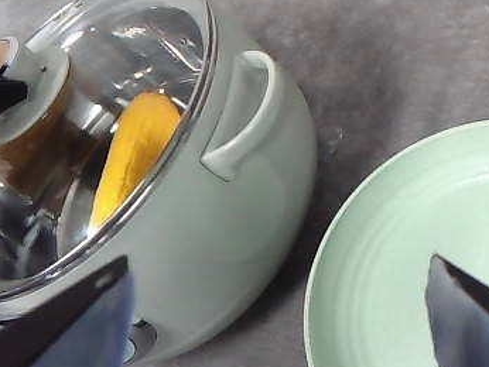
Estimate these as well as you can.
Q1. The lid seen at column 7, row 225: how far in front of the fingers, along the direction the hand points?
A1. 296 millimetres

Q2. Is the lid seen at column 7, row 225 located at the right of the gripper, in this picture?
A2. no

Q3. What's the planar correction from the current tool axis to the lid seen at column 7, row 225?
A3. left: 197 millimetres, down: 146 millimetres

